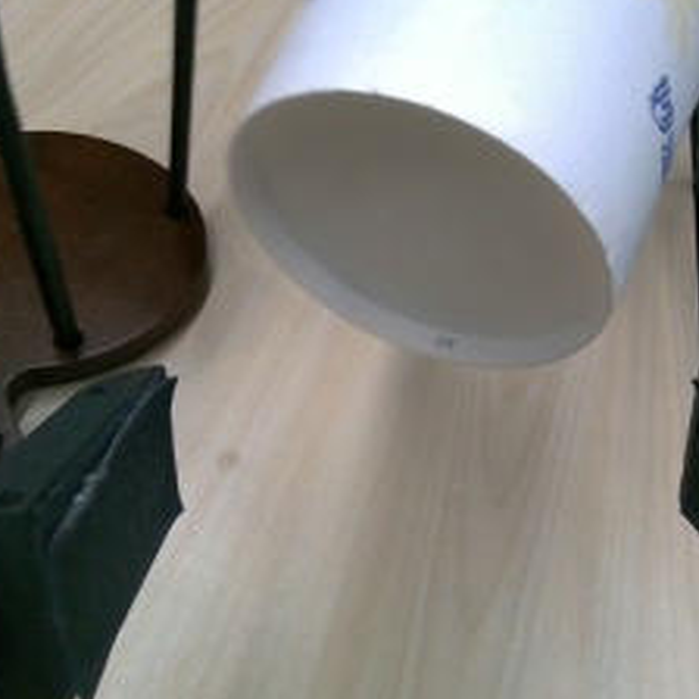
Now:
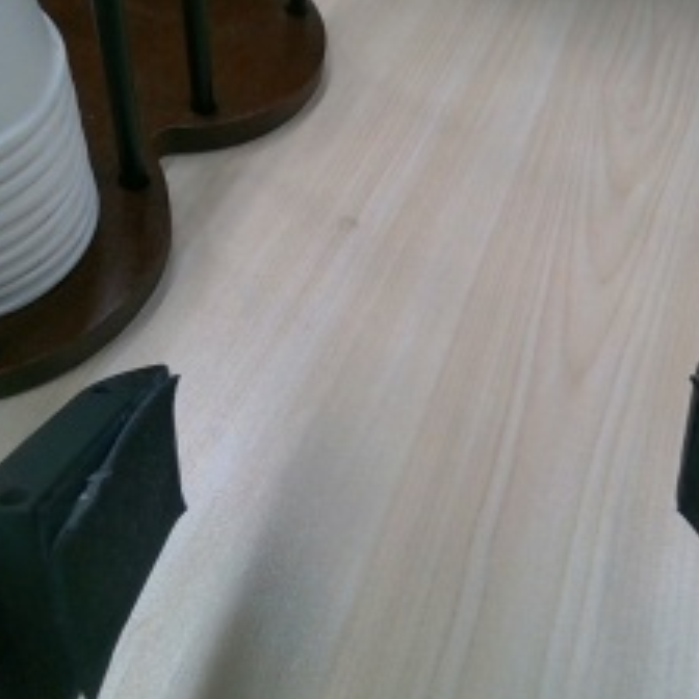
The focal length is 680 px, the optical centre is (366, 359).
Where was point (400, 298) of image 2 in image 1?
[283, 548]
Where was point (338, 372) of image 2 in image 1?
[211, 654]
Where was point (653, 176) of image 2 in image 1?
[548, 370]
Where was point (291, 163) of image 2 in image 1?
hidden
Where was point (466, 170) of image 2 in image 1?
[356, 380]
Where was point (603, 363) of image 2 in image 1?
[499, 606]
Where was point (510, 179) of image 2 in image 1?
[401, 388]
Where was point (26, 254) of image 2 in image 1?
out of view
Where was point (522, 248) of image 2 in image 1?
[414, 471]
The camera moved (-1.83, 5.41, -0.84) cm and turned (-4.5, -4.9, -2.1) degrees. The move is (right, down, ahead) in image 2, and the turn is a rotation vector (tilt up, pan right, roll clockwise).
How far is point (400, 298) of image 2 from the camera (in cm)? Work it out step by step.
Match in image 1: (283, 548)
Lens distortion: small
Without the rotation = (283, 548) rotated by (4.5, 4.9, 2.1) degrees = (337, 488)
Parallax in y = 488 - 298 = 190 px
Pixels from centre = 488 - 359 = 129 px
Depth = (focal length × move down - pixels from centre × move ahead) / parallax = (680 × 5.41 - 129 × (-0.84)) / 190 = (3678.8 - (-108.36)) / 190 = 3787.16 / 190 = 19.9 cm
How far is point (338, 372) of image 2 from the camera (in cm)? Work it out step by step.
Match in image 1: (211, 654)
Lens distortion: small
Without the rotation = (211, 654) rotated by (4.5, 4.9, 2.1) degrees = (266, 584)
Parallax in y = 584 - 372 = 212 px
Pixels from centre = 584 - 359 = 225 px
Depth = (focal length × move down - pixels from centre × move ahead) / parallax = (680 × 5.41 - 225 × (-0.84)) / 212 = (3678.8 - (-189)) / 212 = 3867.8 / 212 = 18.2 cm
